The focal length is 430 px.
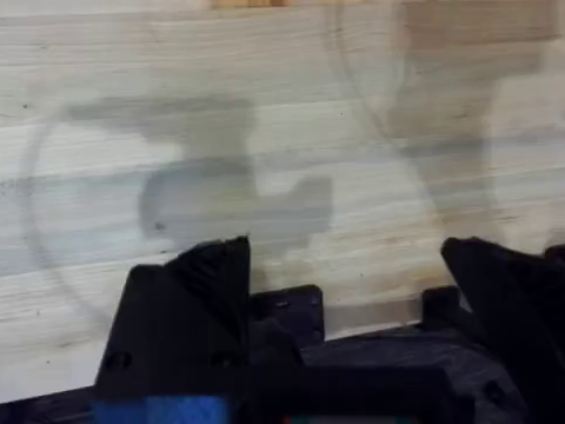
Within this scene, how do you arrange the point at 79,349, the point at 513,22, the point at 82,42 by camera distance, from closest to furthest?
the point at 82,42
the point at 79,349
the point at 513,22

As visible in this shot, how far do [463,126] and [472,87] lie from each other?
43mm

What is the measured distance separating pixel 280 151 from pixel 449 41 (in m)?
0.217

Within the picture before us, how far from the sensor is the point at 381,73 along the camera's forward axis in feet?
1.505

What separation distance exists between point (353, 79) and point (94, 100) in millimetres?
257

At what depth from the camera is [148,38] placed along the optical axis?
0.390 meters

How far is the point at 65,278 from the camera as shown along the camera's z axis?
1.331 ft

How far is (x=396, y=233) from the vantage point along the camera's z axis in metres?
0.497

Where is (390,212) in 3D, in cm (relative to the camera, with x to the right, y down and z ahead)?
(12.0, 0.1, 49.1)

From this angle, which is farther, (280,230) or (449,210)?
(449,210)

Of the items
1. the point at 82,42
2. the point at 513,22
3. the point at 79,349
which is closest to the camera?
the point at 82,42

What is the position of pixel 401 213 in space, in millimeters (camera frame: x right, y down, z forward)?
(134, 2, 495)

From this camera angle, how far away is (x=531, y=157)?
1.735 ft

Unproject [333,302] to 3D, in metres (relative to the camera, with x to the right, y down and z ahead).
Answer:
(0.057, 0.102, 0.492)

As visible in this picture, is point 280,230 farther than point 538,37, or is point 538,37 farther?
point 538,37

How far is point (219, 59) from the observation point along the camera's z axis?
0.411 m

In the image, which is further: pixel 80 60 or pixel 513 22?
pixel 513 22

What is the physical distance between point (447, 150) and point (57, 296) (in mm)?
443

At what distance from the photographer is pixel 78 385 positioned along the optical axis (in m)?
0.427

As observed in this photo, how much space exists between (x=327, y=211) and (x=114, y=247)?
22.5cm

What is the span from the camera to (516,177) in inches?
20.79

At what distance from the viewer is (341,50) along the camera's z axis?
443 millimetres

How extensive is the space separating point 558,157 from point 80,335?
57.8 centimetres
